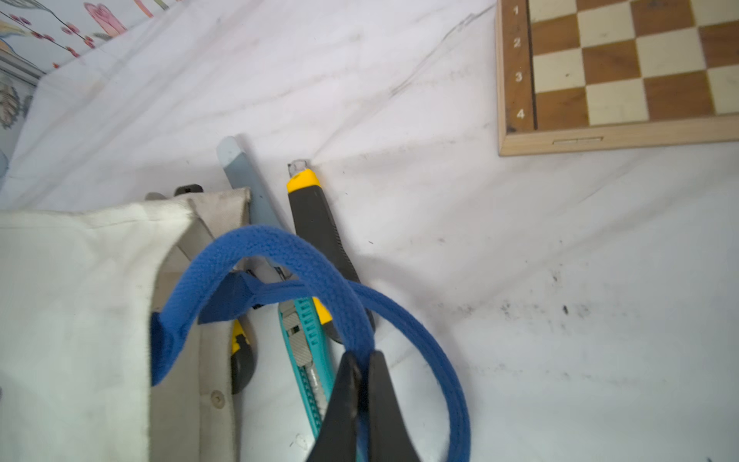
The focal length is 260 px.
Compare the depth of point column 179, row 24 and the teal knife at column 306, row 347; which is closer to the camera? the teal knife at column 306, row 347
Of the black-and-yellow knife at column 316, row 223 and the slim grey-blue knife at column 243, row 176, which sits deeper in the scene? the slim grey-blue knife
So is point column 348, row 35 further from the camera than 0.12 metres, would you say? Write 1 for yes and 0 for no. 1
From where this photo was taken, how far away is point column 632, row 213, in m? No need to be exact. 0.16 metres
Judging from the image, how far is the teal knife at column 306, row 347 from the black-and-yellow knife at column 316, row 223, in m? No need to be exact. 0.09 metres
What's the 3D distance the slim grey-blue knife at column 243, row 176 to point column 605, row 357, in m? No need to be exact. 0.29 metres
